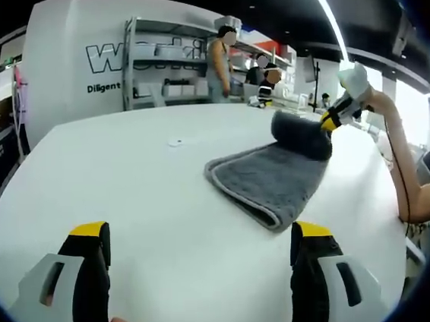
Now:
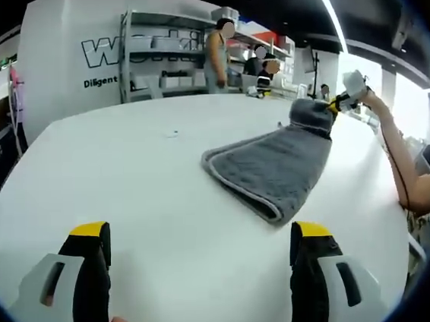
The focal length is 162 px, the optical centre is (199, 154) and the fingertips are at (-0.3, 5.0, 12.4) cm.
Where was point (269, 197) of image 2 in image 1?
[268, 206]
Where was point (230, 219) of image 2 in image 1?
[231, 226]
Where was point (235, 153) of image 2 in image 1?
[237, 163]
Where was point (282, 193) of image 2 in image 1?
[281, 201]
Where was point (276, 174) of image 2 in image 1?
[276, 183]
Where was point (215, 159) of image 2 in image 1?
[217, 169]
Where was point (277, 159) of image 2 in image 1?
[277, 170]
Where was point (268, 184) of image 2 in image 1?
[268, 193]
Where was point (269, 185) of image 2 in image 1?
[268, 194]
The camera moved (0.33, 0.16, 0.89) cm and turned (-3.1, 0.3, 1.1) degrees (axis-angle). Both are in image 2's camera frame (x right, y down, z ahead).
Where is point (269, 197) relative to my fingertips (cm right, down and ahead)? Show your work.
In image 1: (268, 206)
Lens distortion: too large to triangulate
Estimated depth: about 17.3 cm
Right of the camera: about 8.2 cm
Down from the camera: about 5.1 cm
From the fingertips = (right, down, depth) - fingertips = (8.2, 5.1, 17.3) - (-0.3, 5.0, 12.4) = (8.5, 0.1, 4.9) cm
Between the fingers? no
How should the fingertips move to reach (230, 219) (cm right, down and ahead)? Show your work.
In image 1: (231, 226)
Lens distortion: small
With the camera's turn undone = (231, 226) rotated by (3.1, -0.3, -1.1) degrees = (231, 215)
Shift in y = 215 - 219 = -4 px, too small to triangulate
Estimated depth: about 16.5 cm
Right of the camera: about 3.4 cm
Down from the camera: about 7.1 cm
From the fingertips = (right, down, depth) - fingertips = (3.4, 7.1, 16.5) - (-0.3, 5.0, 12.4) = (3.7, 2.1, 4.1) cm
Between the fingers? no
